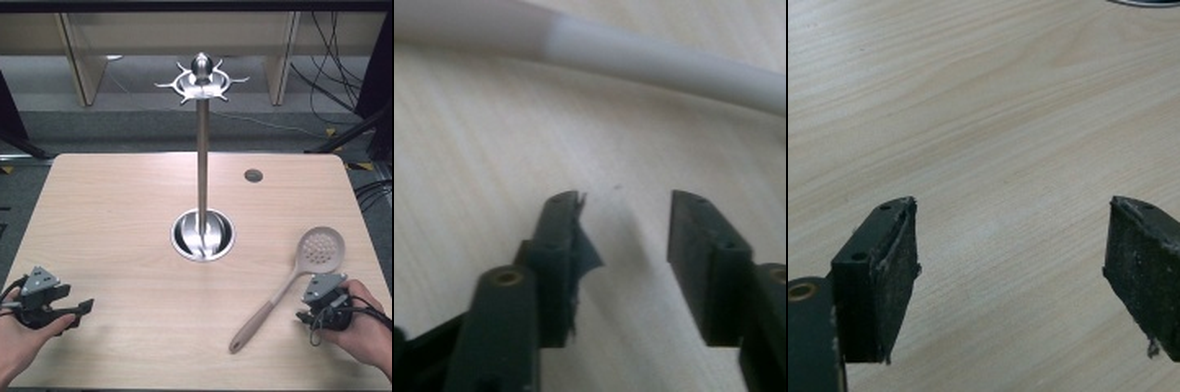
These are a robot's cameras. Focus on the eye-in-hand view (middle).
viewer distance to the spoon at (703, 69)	13.7 centimeters
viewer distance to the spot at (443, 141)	13.4 centimeters
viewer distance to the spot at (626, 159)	14.4 centimeters
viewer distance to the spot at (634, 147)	14.5 centimeters
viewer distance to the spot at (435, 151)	13.4 centimeters
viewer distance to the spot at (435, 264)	12.8 centimeters
